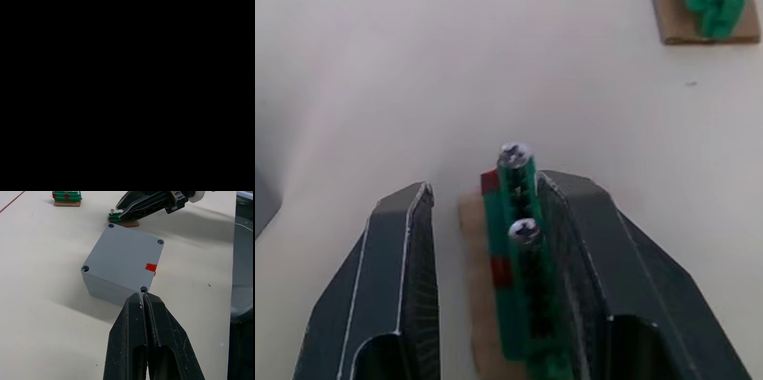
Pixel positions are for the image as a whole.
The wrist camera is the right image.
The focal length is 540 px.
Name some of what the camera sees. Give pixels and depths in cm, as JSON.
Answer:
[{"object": "screw holder", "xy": [527, 287], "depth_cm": 10.1}]

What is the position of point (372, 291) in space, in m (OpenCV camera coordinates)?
(-0.018, 0.013, 0.069)

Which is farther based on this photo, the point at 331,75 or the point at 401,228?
the point at 331,75

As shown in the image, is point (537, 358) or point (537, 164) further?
point (537, 164)

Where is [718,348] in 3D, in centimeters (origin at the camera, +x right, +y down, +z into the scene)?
(2.4, 1.8, 6.6)

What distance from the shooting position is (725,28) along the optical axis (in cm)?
15.1

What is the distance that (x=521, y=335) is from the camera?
0.325ft

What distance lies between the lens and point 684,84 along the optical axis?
14.9cm

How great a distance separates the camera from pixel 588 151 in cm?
13.7

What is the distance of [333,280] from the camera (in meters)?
0.072

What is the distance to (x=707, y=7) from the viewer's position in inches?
5.88

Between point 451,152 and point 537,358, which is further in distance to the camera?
point 451,152

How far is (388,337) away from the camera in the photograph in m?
0.063

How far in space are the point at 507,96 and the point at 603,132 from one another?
2.7cm

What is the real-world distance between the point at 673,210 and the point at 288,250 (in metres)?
0.090

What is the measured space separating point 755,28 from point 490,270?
0.103m

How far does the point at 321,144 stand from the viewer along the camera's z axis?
0.137 metres
